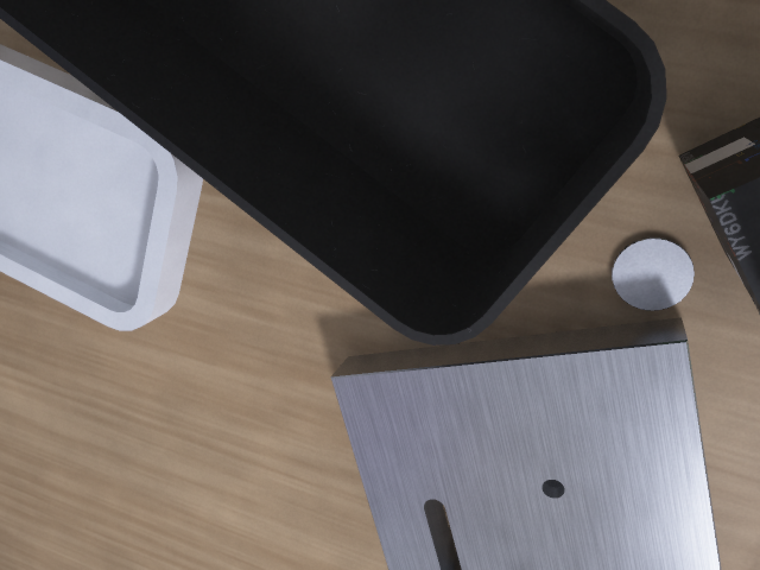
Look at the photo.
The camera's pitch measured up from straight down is 27 deg.
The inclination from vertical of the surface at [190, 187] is 0 deg.
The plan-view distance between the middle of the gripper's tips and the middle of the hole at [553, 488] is 0.080 metres.
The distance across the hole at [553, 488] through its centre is 0.007 metres.
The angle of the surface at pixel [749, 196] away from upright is 90 deg.
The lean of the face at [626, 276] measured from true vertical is 90 deg.
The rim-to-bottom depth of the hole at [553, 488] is 0.006 metres.
